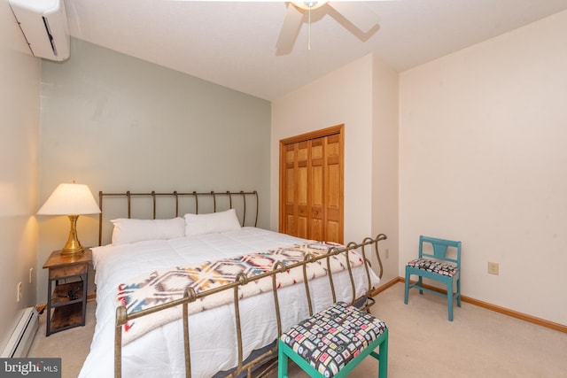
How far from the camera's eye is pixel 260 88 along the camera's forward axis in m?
3.72

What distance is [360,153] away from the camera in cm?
286

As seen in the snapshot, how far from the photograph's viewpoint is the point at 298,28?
2061 millimetres

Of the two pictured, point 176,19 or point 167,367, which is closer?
point 167,367

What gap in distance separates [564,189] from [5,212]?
4.46 meters

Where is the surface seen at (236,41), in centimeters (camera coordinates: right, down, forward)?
(-51, -160, 250)

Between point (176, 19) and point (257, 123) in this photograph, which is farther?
point (257, 123)

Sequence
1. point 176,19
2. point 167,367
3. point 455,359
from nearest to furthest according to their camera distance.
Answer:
point 167,367
point 455,359
point 176,19

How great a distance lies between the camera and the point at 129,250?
2143 millimetres

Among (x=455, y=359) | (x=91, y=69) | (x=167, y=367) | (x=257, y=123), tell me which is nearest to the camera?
(x=167, y=367)

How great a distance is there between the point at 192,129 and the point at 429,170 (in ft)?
10.5

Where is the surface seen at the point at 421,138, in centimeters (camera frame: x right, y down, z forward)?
(178, -65, 300)

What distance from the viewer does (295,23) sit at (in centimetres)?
189

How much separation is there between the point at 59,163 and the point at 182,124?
1.37 meters

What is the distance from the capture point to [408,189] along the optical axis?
10.2ft

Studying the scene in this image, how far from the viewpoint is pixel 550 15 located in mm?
2143

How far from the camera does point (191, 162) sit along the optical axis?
329 cm

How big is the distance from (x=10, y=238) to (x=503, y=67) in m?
4.60

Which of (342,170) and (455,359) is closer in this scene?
(455,359)

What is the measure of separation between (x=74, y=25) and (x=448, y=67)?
160 inches

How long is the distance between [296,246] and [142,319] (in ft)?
4.51

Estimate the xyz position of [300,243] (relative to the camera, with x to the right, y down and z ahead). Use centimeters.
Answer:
(18, 57, 243)

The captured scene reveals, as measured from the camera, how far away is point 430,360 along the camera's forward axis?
67.6 inches
